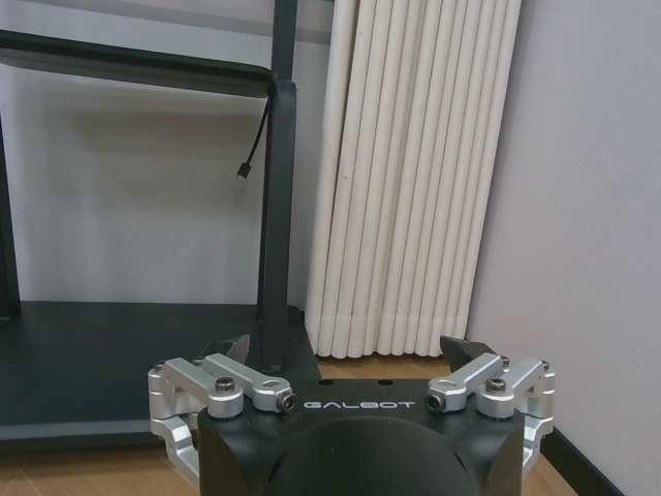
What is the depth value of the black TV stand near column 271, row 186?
26.8 in

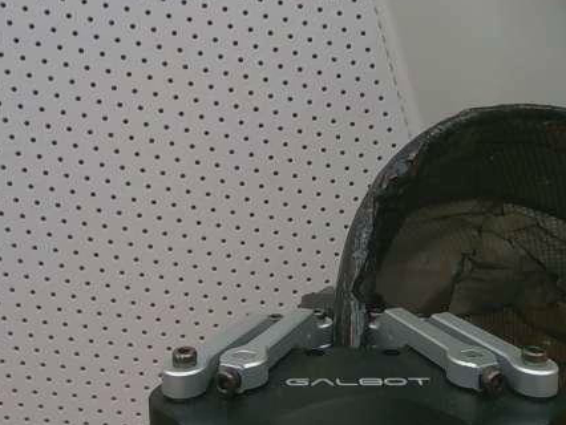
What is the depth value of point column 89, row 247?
19.8 in

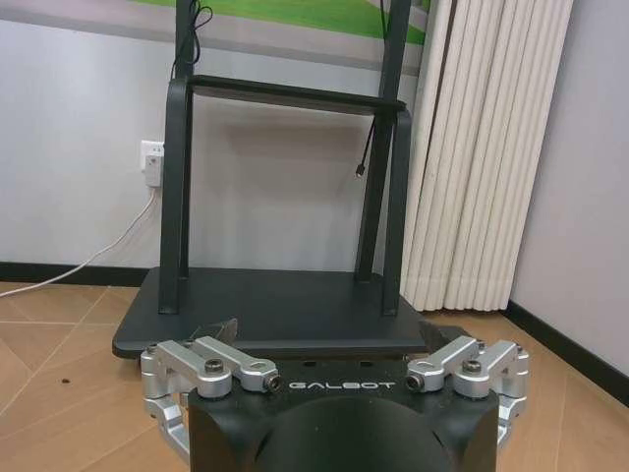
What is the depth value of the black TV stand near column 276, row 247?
46.8 in

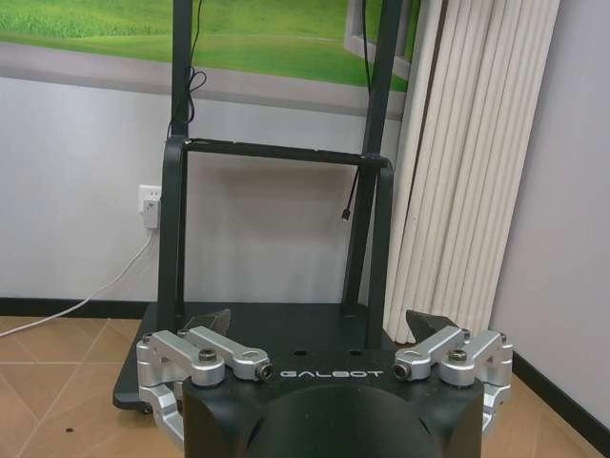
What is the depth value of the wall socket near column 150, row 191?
42.5 in

